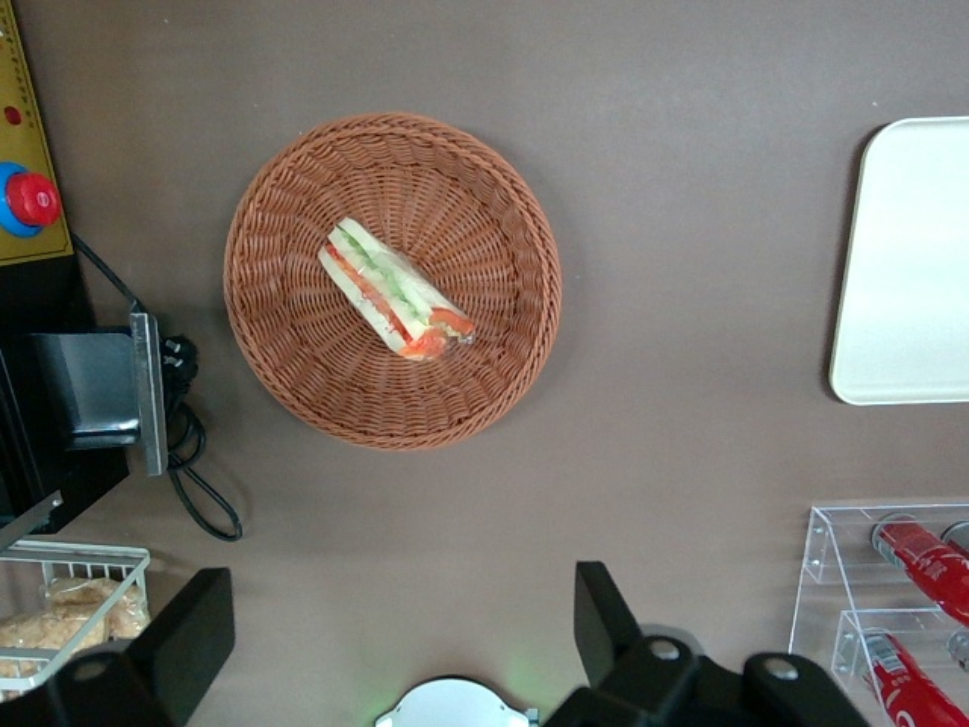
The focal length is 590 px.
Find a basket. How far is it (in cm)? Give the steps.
Location: (409, 174)
Edges: (224, 281), (560, 281)
Apparent size = 560 - 224 = 336 px
True size ≈ 29.2 cm
Depth = focal length * true size / apparent size = 590 * 29.2 / 336 = 51.3 cm
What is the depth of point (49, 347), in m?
0.513
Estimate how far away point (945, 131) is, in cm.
51.8
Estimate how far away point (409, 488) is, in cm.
62.8
